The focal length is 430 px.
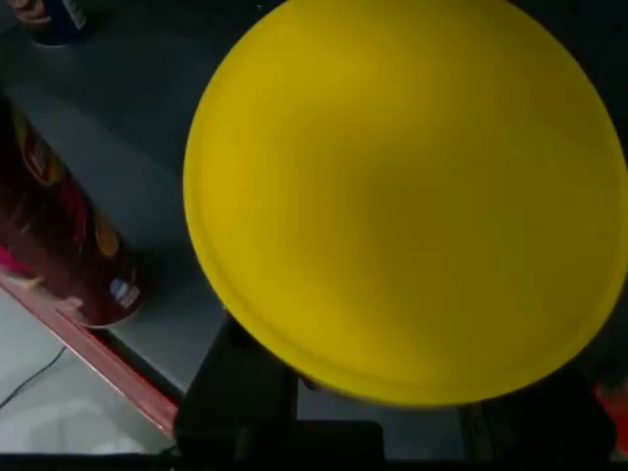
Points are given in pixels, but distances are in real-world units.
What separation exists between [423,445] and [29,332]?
4.307 ft

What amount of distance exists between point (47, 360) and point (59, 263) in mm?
1181

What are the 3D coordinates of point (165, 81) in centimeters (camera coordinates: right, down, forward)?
(-16.2, -16.8, 47.3)

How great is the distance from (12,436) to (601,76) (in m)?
1.41

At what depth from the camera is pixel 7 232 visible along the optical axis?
0.21 metres

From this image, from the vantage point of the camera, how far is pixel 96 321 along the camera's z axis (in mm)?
315

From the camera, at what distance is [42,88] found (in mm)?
466

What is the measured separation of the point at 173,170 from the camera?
413 mm

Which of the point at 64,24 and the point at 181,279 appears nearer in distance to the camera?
the point at 181,279

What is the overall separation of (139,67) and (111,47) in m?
0.05

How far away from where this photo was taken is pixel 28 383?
3.865 feet

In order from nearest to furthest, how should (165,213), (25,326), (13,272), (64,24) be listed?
(13,272) < (165,213) < (64,24) < (25,326)

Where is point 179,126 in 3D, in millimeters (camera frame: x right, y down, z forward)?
(-136, -111, 441)

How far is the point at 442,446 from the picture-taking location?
29.5cm

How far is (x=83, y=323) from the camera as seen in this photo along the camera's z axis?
32.1 centimetres

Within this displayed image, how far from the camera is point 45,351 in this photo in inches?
48.31

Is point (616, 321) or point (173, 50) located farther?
point (173, 50)

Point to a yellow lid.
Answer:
(407, 195)
